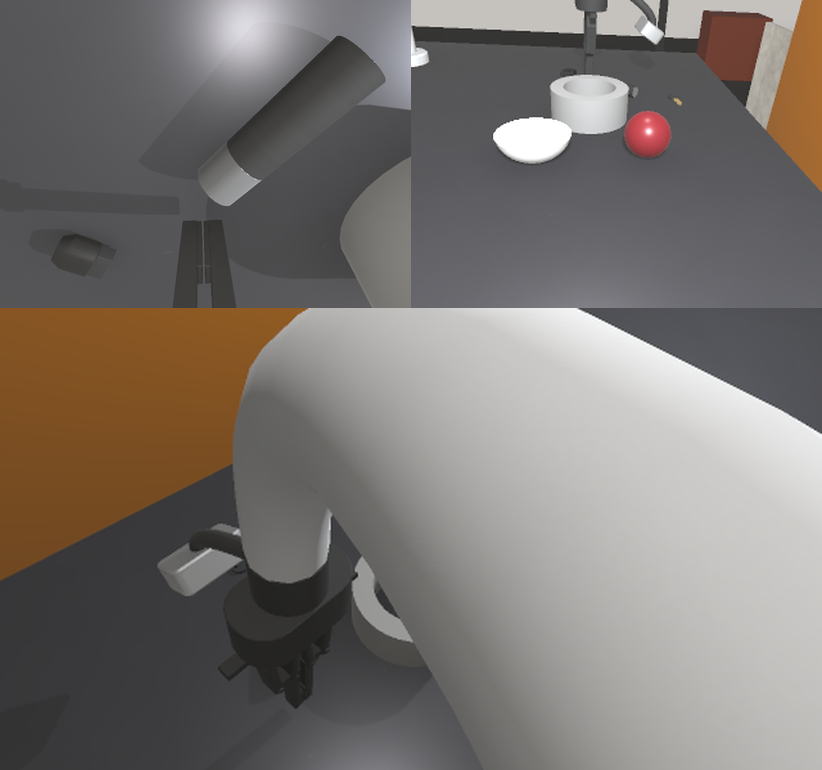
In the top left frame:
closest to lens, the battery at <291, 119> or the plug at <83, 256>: The battery.
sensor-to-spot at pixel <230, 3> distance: 3.1 inches.
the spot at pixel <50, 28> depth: 3.3 inches.
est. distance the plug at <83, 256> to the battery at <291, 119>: 5.1 inches.
